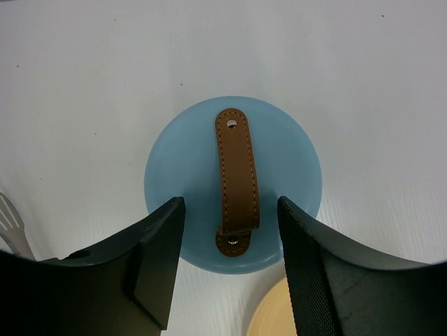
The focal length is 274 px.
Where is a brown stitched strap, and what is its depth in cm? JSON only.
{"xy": [237, 169], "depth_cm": 14.5}
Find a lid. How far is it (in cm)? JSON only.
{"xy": [175, 161], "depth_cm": 15.9}
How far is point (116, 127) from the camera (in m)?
0.327
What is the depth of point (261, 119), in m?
0.159
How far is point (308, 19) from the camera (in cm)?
34.4
